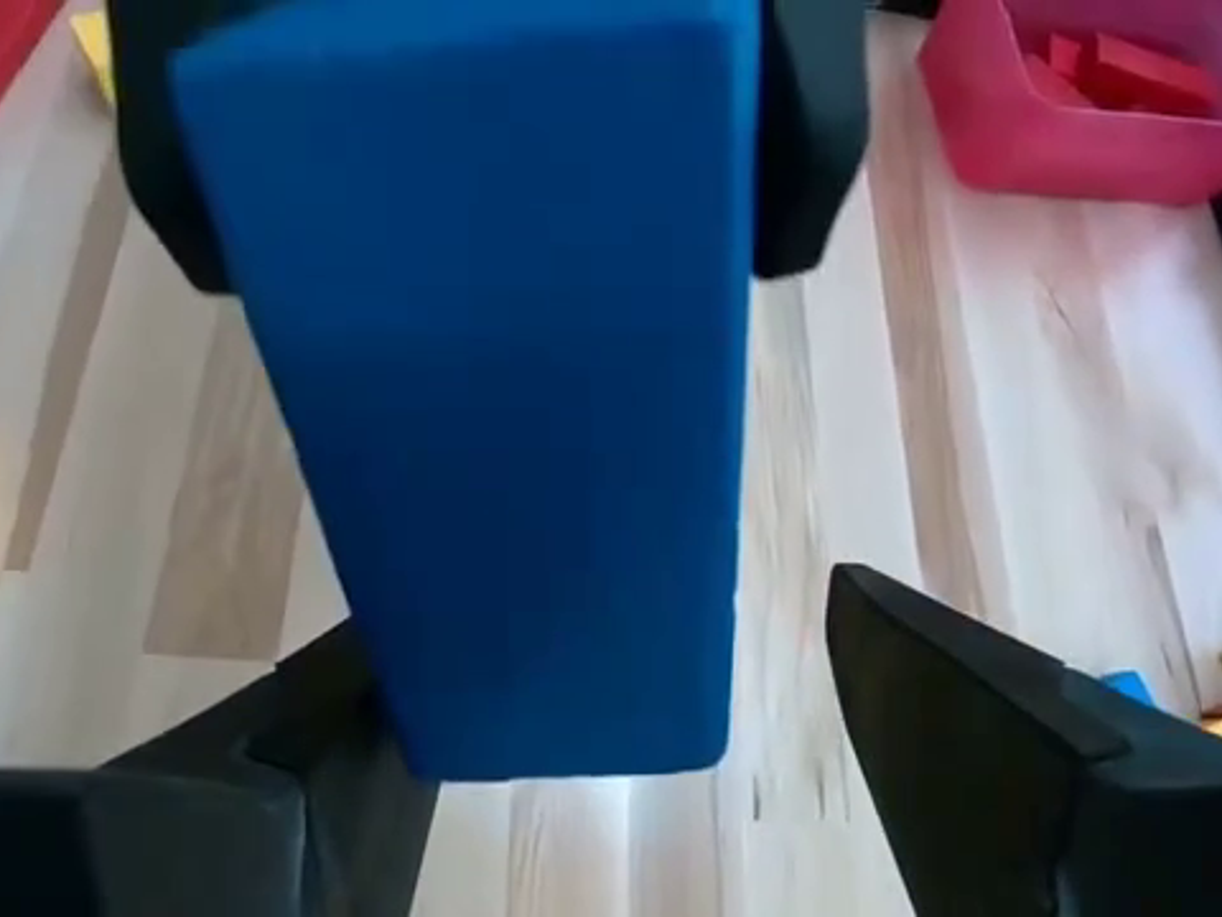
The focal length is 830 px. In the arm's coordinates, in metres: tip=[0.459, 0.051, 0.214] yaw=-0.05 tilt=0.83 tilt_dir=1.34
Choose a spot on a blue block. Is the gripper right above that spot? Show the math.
Blue block: pixel (474, 156)
Spot straight below the gripper: (473, 769)
Gap right in the image ≈ -0.029 m
Gap up in the image ≈ 0.003 m
Image right, in the arm's axes = (cos(yaw), sin(yaw)) = (cos(-0.05), sin(-0.05)) = (0.999, -0.050)
Image up, in the arm's axes = (-sin(yaw), cos(yaw)) = (0.050, 0.999)
Move = gap right * image right + gap up * image up = -0.029 * (0.999, -0.050) + 0.003 * (0.050, 0.999) = (-0.029, 0.004) m
Goal = tip + move = (0.459, 0.051) + (-0.029, 0.004) = (0.430, 0.055) m
Length of the move = sqrt((-0.029)^2 + 0.004^2) = 0.029 m
Lined up (within 0.02 m)? 0.029 >= 0.02, so no
